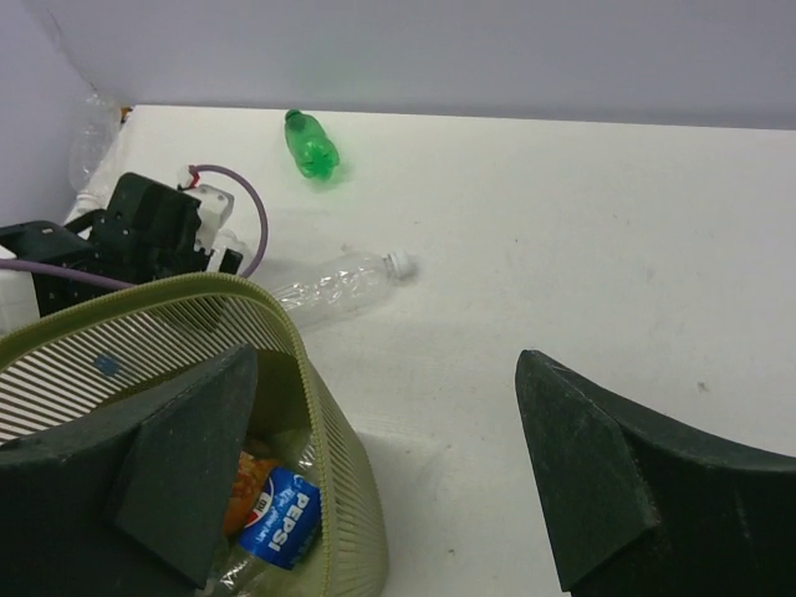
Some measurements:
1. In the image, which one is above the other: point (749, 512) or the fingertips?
The fingertips.
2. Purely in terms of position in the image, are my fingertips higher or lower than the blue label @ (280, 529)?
Higher.
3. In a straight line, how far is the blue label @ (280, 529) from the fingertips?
About 14.7 inches.
